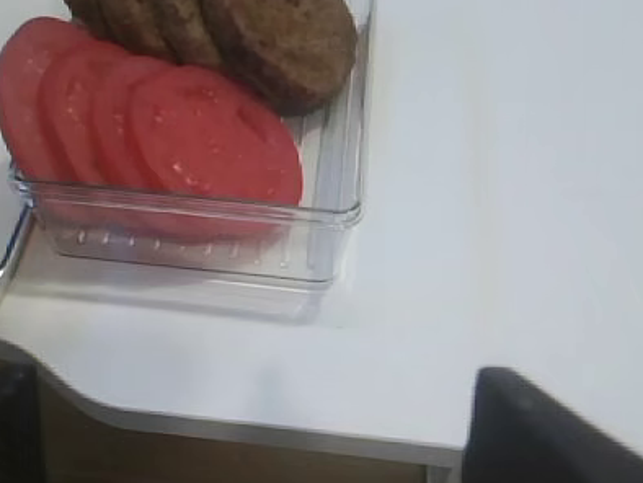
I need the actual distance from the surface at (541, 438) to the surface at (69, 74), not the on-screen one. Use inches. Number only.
10.4

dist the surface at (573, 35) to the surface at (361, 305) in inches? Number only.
8.4

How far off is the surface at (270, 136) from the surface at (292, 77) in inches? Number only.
1.1

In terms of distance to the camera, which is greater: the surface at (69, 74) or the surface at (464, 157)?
surface at (464, 157)

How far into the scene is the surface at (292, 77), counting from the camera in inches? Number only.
14.1

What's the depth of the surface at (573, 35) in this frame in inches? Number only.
17.4

